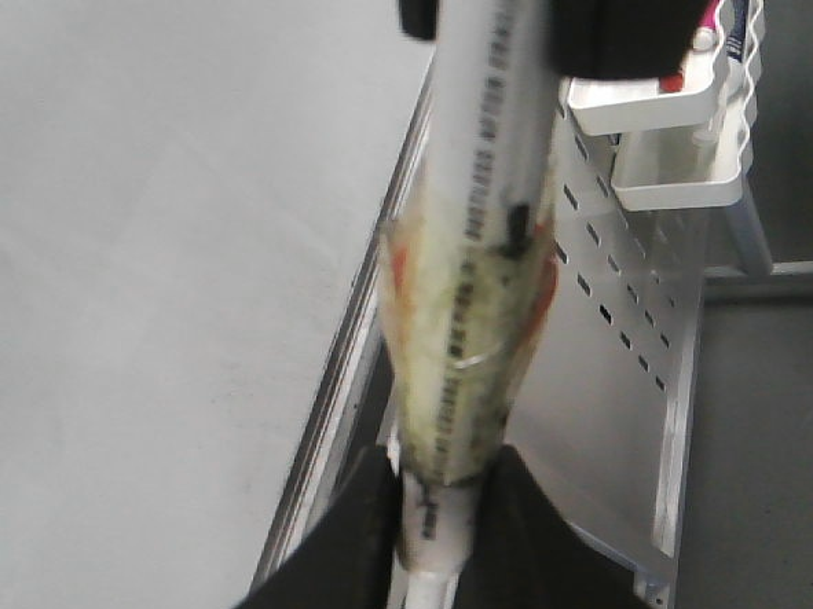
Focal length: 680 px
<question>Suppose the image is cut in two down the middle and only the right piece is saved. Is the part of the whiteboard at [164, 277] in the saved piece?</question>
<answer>no</answer>
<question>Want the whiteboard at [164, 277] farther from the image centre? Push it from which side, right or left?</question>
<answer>right</answer>
